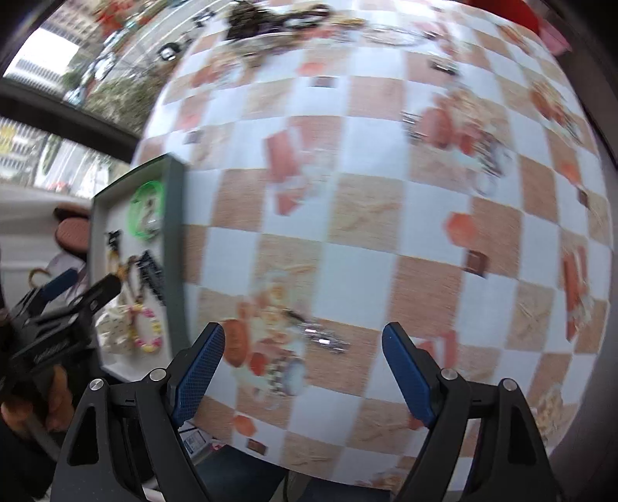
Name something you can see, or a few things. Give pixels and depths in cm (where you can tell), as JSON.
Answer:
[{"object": "checkered cloth", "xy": [386, 216], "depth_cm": 19.4}, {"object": "small printed label", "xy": [194, 440]}, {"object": "counter", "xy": [347, 239], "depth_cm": 20.3}]

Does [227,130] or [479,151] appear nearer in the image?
[479,151]

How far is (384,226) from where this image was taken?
0.636ft

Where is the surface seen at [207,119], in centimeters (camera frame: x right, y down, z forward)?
(-12.7, -19.3, 25.7)

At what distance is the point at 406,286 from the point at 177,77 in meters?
0.49

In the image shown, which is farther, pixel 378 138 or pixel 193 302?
pixel 193 302

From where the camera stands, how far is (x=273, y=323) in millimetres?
219

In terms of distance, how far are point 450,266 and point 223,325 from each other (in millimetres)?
227

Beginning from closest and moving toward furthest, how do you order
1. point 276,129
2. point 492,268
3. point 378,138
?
point 492,268 → point 378,138 → point 276,129

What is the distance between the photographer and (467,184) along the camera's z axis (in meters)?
0.17

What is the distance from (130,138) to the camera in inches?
22.48

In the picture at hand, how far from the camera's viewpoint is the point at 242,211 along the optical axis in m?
0.23

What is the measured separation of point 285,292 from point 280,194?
0.307ft

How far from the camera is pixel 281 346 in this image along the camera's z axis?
0.21 meters

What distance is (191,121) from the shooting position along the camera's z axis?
264 mm

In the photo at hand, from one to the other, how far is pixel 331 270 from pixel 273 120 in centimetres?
17.7

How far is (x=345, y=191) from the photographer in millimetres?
205

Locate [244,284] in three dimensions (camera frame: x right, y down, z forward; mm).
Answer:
(-57, 21, 229)
